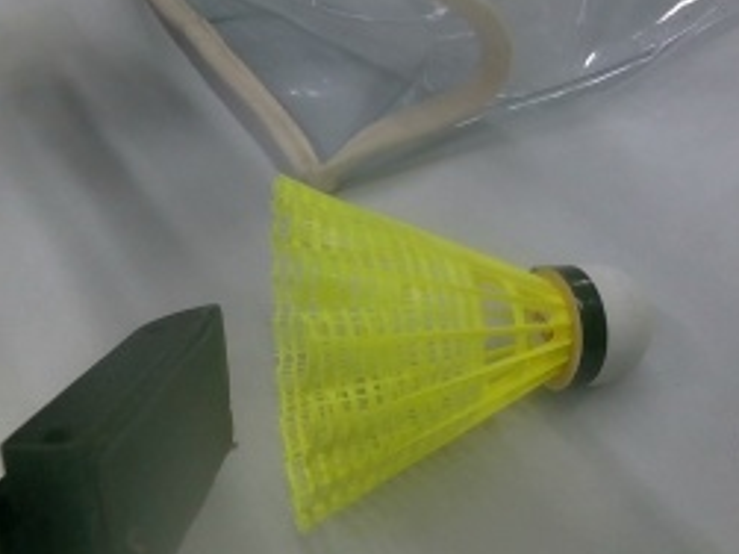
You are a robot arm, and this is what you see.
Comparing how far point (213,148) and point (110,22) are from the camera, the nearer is point (213,148).
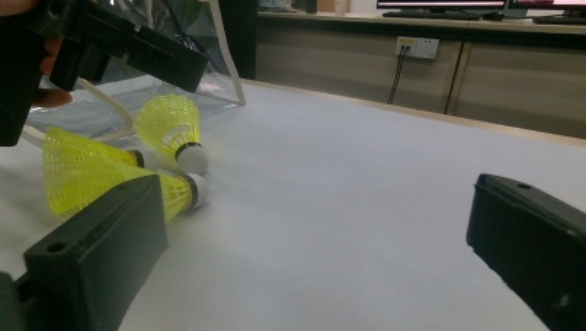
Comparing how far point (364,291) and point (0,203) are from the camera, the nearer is point (364,291).
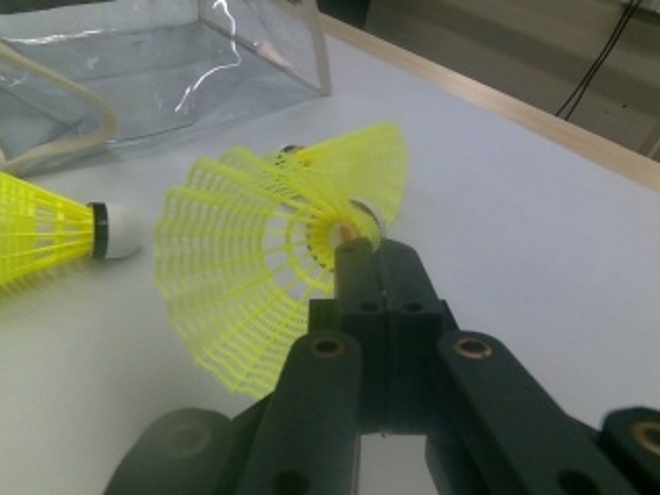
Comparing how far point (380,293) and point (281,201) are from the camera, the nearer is point (380,293).
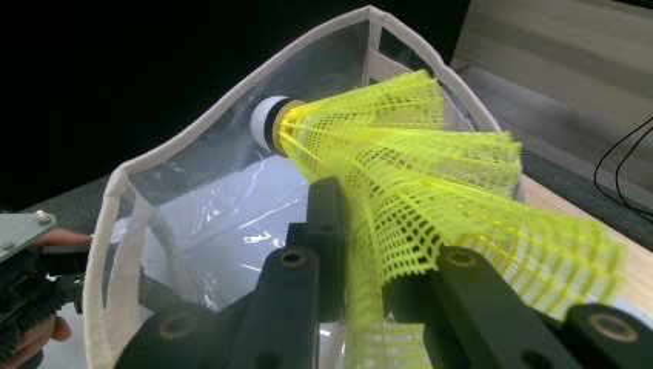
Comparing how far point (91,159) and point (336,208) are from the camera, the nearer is point (336,208).
